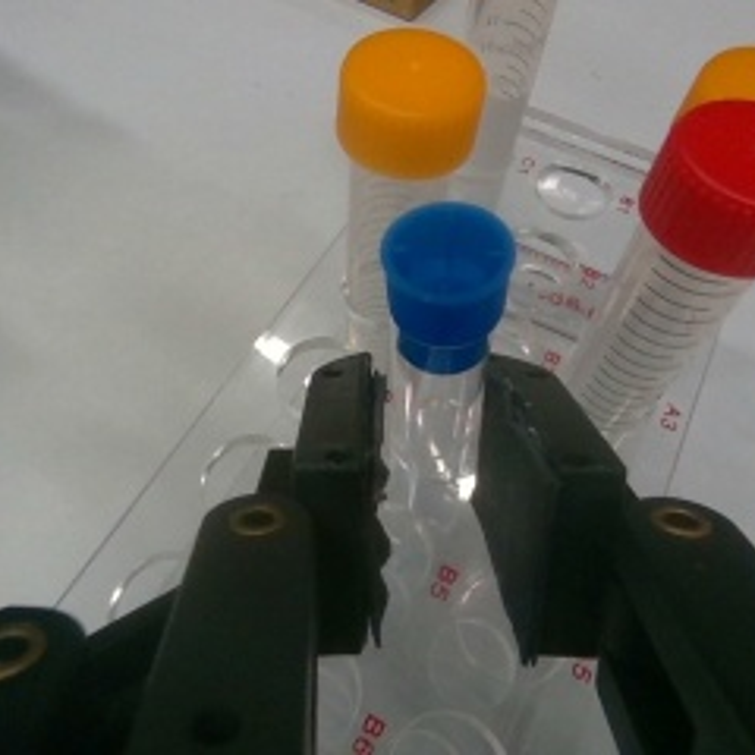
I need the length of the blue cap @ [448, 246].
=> 0.8 in
